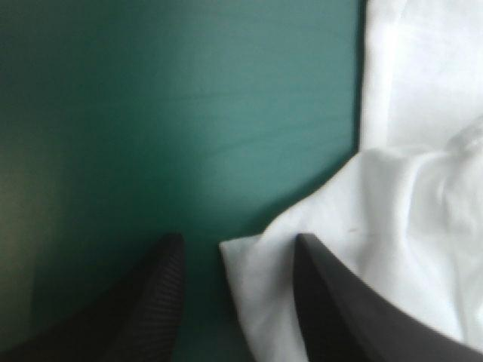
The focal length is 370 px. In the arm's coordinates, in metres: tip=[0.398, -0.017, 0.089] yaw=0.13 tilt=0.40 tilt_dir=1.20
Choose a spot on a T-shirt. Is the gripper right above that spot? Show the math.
T-shirt: pixel (392, 226)
Going straight down, the gripper lands at: (240, 257)
Error right in the picture ≈ 0.055 m
Error up in the picture ≈ 0.007 m
Picture right, in the arm's axes = (cos(yaw), sin(yaw)) = (cos(0.13), sin(0.13)) = (0.992, 0.130)
Picture up, in the arm's axes = (-sin(yaw), cos(yaw)) = (-0.130, 0.992)
Move = error right × picture right + error up × picture up = 0.055 × (0.992, 0.130) + 0.007 × (-0.130, 0.992) = (0.054, 0.014) m
Target = tip + move = (0.398, -0.017) + (0.054, 0.014) = (0.452, -0.003) m
Distance to move = √(0.054² + 0.014²) = 0.056 m
Lined up (within 0.02 m)? 0.056 ≥ 0.02, so no
